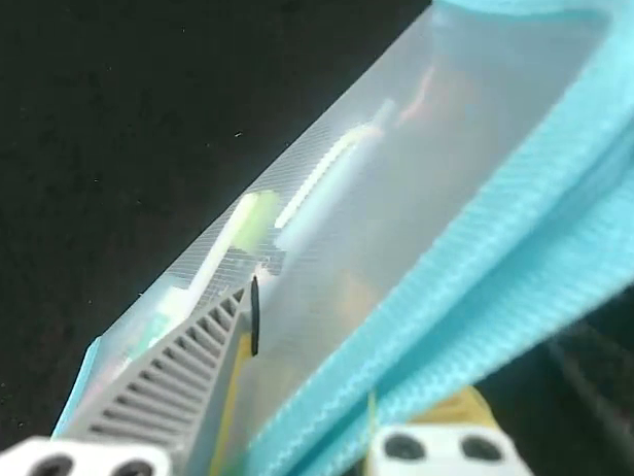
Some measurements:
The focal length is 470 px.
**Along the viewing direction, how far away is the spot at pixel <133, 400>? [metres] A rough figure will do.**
It's 0.09 m away.

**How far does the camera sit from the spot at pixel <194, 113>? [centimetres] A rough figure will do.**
26 cm.

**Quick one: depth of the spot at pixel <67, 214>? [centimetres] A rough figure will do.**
24 cm, roughly.

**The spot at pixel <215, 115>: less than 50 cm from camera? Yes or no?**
Yes.

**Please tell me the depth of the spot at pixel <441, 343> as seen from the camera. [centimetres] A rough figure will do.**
Its depth is about 9 cm.

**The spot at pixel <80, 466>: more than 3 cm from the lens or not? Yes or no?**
Yes.

